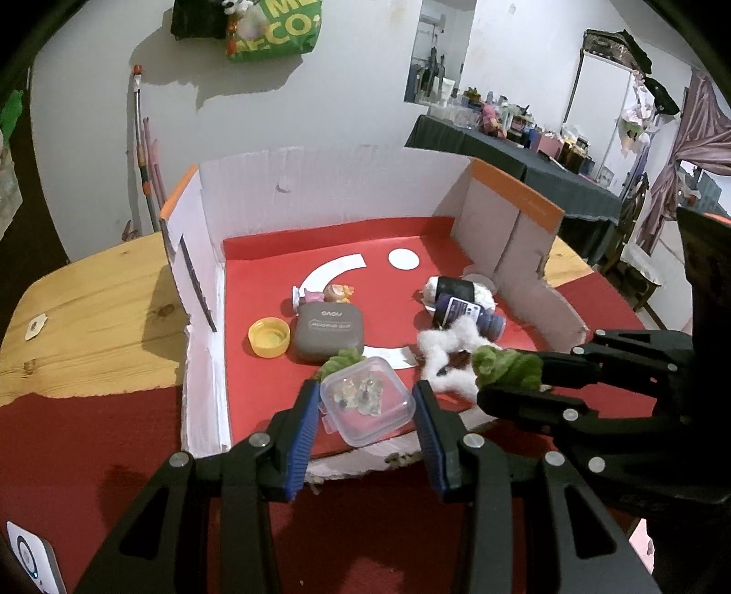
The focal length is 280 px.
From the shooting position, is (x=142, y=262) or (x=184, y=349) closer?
(x=184, y=349)

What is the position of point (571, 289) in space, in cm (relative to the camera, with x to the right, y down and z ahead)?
(28.2, -3.5, 30.9)

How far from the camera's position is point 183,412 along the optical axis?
108 mm

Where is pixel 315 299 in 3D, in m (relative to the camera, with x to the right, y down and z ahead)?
(-0.039, -0.012, 0.214)

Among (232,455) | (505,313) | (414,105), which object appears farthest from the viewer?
(414,105)

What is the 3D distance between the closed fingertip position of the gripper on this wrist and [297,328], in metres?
0.081

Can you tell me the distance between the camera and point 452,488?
0.063 metres

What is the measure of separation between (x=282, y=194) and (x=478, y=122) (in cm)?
132.4

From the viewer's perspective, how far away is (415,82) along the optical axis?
0.968m

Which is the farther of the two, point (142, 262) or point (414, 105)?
point (414, 105)

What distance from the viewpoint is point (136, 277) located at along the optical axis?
0.240 m

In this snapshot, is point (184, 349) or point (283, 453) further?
point (184, 349)

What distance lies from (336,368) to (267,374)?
0.179 feet

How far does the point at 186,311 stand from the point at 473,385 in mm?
189

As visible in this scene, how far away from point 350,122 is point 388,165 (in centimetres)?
107.0

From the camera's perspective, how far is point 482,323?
0.205m

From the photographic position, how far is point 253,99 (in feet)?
2.625

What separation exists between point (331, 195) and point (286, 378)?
17.1 cm

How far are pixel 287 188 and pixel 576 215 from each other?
53.19 inches

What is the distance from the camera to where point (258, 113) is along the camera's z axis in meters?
0.855

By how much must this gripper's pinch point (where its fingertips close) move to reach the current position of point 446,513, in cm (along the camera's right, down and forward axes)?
(4.9, 8.5, 0.3)

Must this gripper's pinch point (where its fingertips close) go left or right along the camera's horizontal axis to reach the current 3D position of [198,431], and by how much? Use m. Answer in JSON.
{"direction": "left", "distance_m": 0.082}

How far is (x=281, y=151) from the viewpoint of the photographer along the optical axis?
202 mm

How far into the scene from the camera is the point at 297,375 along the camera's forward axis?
184 mm

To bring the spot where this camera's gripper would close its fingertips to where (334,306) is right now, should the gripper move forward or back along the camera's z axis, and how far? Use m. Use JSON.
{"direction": "forward", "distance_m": 0.077}

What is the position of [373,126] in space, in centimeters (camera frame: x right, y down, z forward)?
(3.4, -87.2, 109.2)

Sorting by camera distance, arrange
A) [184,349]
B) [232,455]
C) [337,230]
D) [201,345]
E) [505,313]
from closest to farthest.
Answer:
1. [232,455]
2. [201,345]
3. [184,349]
4. [505,313]
5. [337,230]
